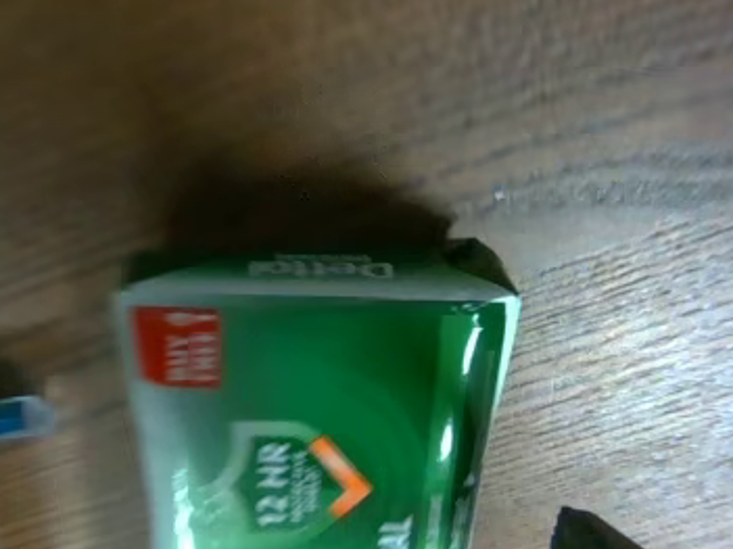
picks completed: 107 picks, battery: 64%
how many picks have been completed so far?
107 picks
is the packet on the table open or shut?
it looks shut, with its top end folded closed.
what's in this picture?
a blurry close-up of a green dettol packet with a red offer label on a wooden surface, with a bit of something blue at the left edge and something dark at the bottom right.
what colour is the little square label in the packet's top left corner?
red
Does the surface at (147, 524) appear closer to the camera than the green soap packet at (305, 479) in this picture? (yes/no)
no
